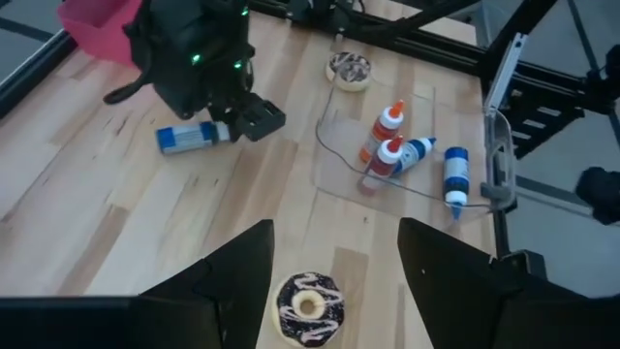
What's the distance to the chocolate-iced donut near (309, 309) from the camera position?
Answer:
About 347 mm
Estimate the distance between the camera and the bottle near (192, 138).
Answer:
About 430 mm
Is it the case that the spot at pixel (191, 60) lies farther from the camera than the spot at pixel (105, 89)?
Answer:
No
